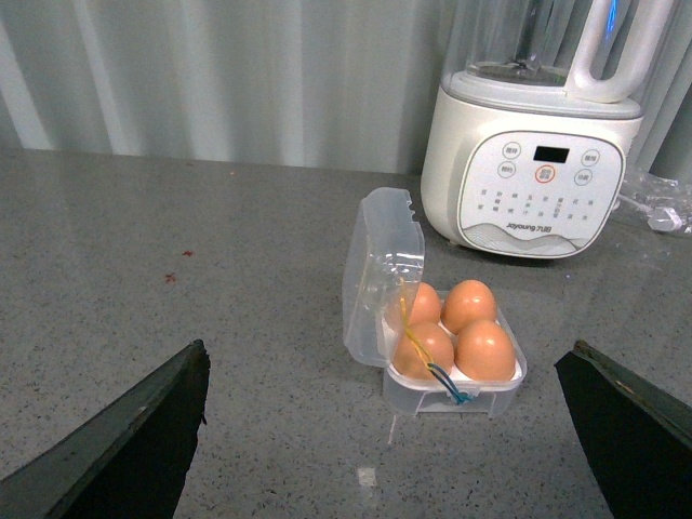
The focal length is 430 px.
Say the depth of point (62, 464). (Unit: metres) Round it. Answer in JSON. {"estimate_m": 0.06}
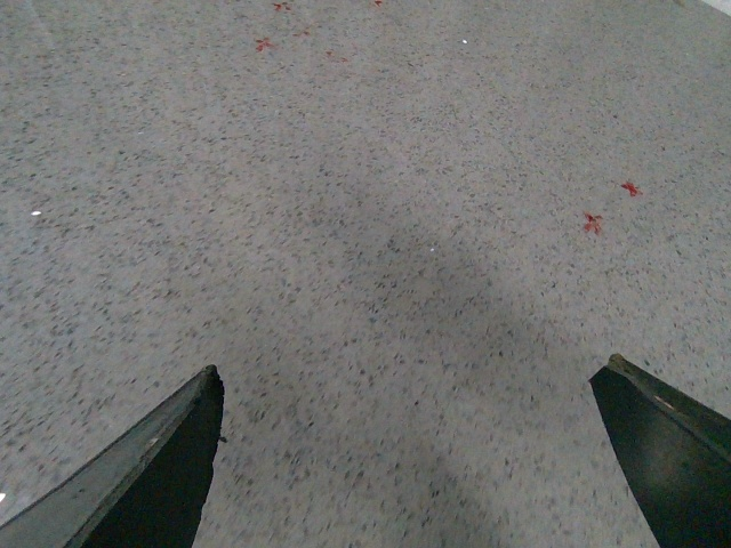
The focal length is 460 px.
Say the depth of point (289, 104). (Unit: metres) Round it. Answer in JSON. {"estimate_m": 0.29}
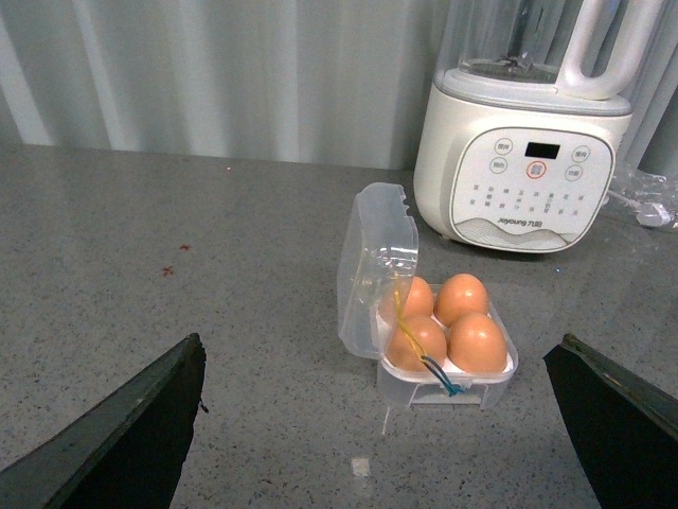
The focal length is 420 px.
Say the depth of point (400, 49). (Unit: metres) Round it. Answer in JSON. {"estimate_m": 0.62}
